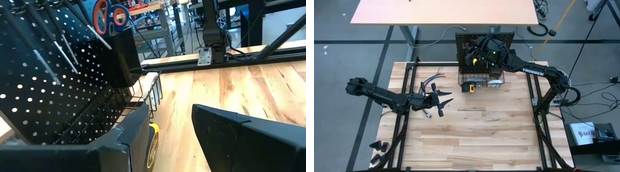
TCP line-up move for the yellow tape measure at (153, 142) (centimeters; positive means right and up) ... (-2.0, -12.7)
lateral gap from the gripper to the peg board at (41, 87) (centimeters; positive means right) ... -21.8
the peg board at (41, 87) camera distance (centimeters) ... 28.6
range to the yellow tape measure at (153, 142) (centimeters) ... 26.8
